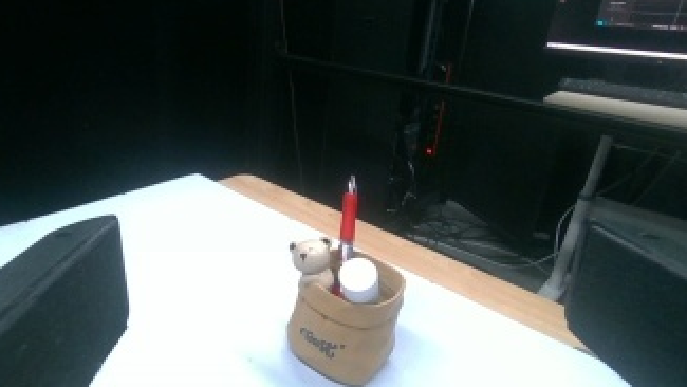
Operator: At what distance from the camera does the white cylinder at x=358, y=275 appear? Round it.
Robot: 12 inches.
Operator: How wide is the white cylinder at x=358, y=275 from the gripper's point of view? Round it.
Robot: 1 inch.
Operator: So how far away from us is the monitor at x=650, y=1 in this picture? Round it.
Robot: 50 inches.
